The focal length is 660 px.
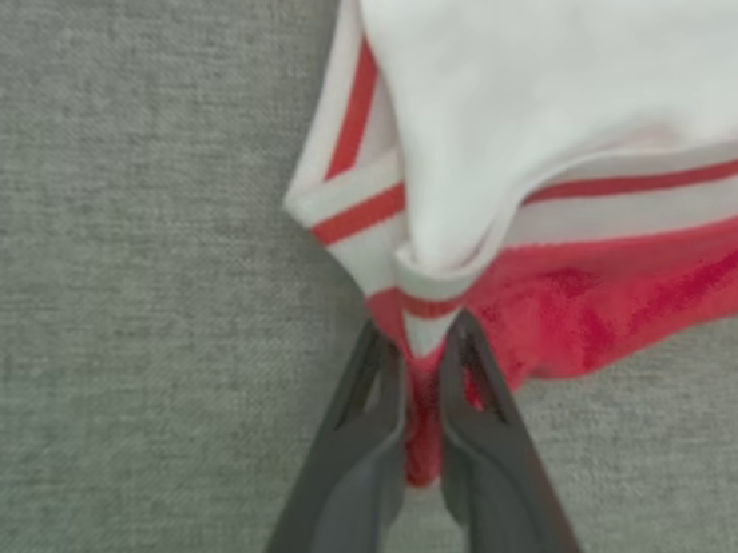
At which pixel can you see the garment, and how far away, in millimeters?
(677, 266), 114 millimeters

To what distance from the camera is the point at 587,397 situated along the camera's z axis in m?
0.11

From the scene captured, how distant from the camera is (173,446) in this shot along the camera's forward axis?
0.10 meters

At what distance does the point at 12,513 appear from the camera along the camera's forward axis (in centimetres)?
9.8

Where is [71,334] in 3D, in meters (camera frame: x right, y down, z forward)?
(-0.046, 0.009, 0.102)

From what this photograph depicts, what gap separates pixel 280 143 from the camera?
110 mm

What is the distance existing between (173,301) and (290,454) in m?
0.03

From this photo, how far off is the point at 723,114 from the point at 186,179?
9.2cm

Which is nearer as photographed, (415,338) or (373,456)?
(373,456)

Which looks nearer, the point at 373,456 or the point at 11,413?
the point at 373,456

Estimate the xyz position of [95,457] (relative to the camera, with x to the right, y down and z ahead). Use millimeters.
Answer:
(-42, 28, 101)

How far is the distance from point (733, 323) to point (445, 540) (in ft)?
0.22

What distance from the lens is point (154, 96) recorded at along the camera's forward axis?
108 mm

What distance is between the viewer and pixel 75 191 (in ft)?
0.34

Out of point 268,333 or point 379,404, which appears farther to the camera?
point 268,333

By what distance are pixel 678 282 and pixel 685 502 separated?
4.0cm

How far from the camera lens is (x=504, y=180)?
97 mm

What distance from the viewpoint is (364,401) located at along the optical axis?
0.288ft
